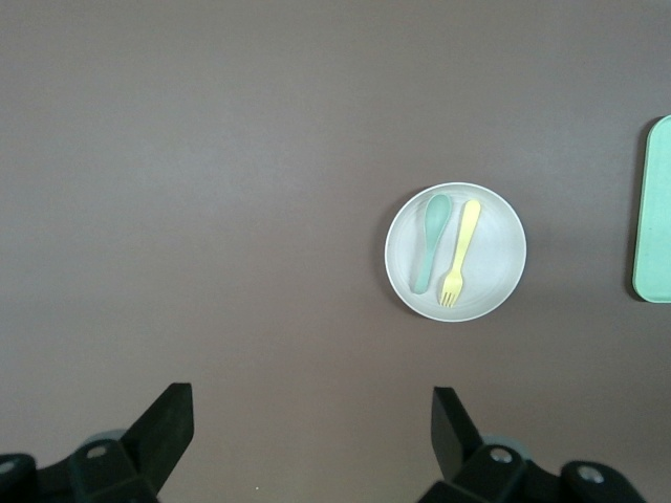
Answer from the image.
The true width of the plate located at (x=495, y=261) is 7.9 inches.
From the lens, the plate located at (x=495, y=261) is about 23.3 inches away.
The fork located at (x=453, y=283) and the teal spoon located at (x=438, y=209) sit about 4.3 inches from each other.
